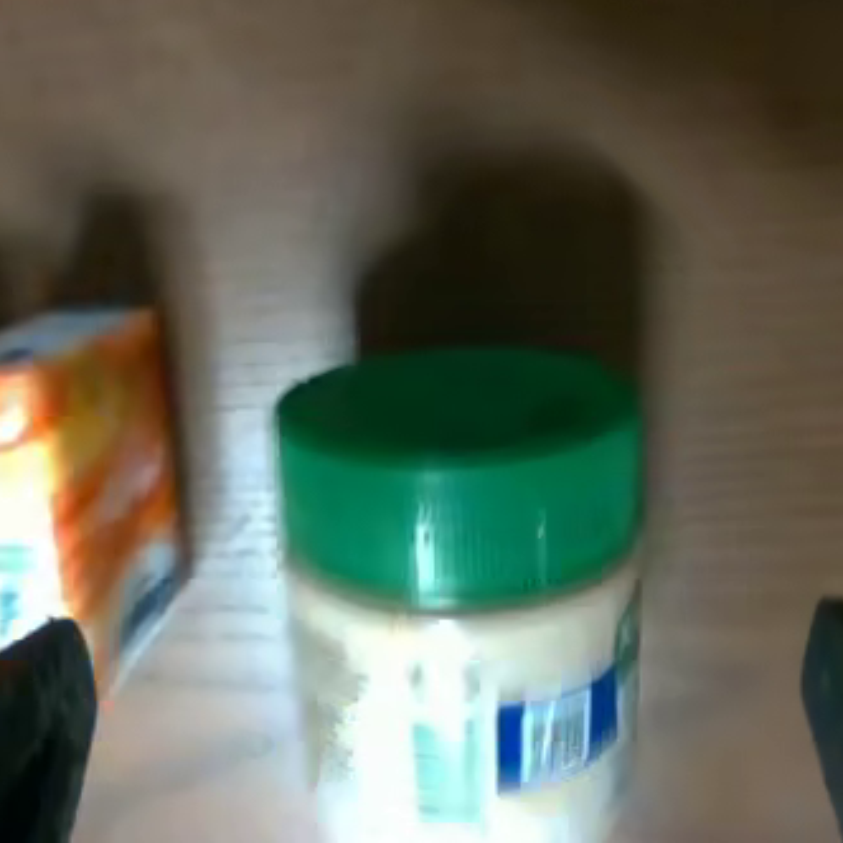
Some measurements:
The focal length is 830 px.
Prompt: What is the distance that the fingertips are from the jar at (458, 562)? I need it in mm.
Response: The gap is 30 millimetres.

